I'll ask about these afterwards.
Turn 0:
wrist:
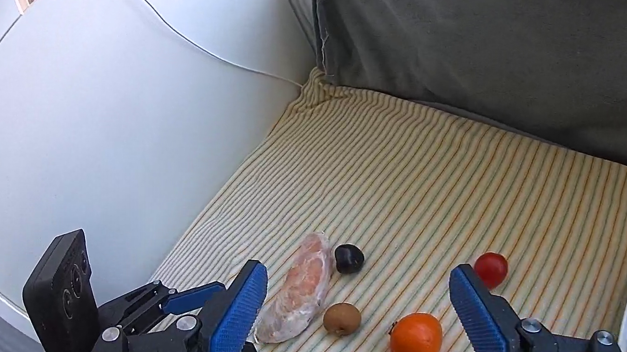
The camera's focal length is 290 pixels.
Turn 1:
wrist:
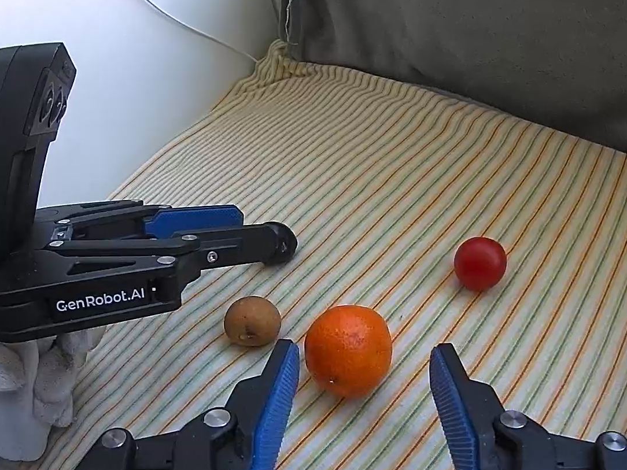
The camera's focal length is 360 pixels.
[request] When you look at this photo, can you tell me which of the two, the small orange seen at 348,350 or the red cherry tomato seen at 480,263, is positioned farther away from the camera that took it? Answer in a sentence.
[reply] In this photo, of the small orange seen at 348,350 and the red cherry tomato seen at 480,263, the more distant one is the red cherry tomato.
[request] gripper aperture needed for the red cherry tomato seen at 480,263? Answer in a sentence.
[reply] The red cherry tomato seen at 480,263 has a width of 2.6 centimetres.
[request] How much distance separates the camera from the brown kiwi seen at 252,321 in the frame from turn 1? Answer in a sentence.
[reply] Seen from the camera, the brown kiwi seen at 252,321 in the frame from turn 1 lies at a depth of 15.9 centimetres.
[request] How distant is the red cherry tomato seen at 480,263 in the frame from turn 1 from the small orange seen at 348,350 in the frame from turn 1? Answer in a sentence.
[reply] The estimated distance from the red cherry tomato seen at 480,263 in the frame from turn 1 to the small orange seen at 348,350 in the frame from turn 1 is 7.2 centimetres.
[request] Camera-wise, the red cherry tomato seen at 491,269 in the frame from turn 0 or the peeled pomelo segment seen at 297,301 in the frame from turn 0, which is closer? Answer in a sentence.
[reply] Of the red cherry tomato seen at 491,269 in the frame from turn 0 and the peeled pomelo segment seen at 297,301 in the frame from turn 0, the shallower in depth is the red cherry tomato.
